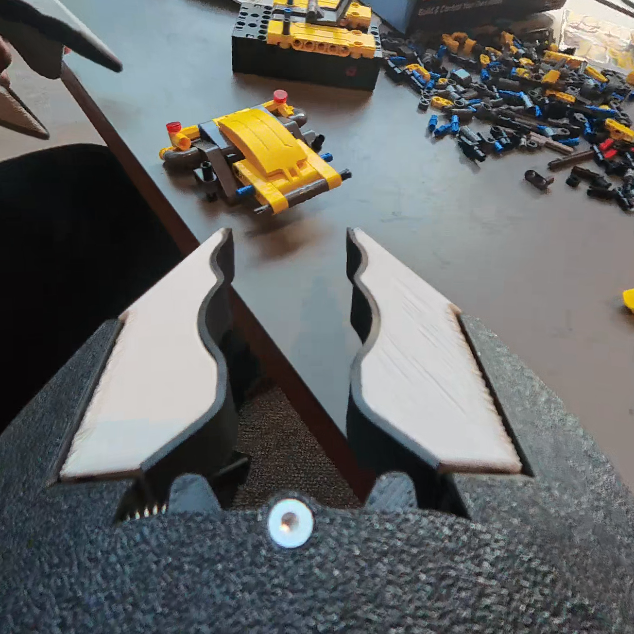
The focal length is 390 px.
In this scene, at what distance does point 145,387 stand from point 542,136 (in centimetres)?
31.1

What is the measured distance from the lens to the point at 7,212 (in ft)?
0.976

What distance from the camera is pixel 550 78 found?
11.55 inches

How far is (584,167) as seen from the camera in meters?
0.268

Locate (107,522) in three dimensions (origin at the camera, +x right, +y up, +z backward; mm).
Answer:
(-30, -28, -57)

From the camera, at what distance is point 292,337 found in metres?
0.168

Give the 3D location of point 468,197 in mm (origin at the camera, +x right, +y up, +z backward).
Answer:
(89, 73, -232)

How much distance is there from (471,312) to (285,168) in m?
0.112

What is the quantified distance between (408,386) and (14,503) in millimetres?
67

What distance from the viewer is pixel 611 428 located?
0.174 metres

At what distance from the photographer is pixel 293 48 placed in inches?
9.66

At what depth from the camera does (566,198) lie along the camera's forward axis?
0.808ft

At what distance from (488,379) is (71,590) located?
2.91 inches

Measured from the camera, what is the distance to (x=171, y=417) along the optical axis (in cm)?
7.1

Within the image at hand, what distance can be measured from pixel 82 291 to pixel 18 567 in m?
0.319

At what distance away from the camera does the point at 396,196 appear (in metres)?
0.222

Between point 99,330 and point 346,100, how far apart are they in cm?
24.7

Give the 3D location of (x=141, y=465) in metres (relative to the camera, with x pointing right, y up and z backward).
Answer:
(-0.028, -0.023, -0.064)
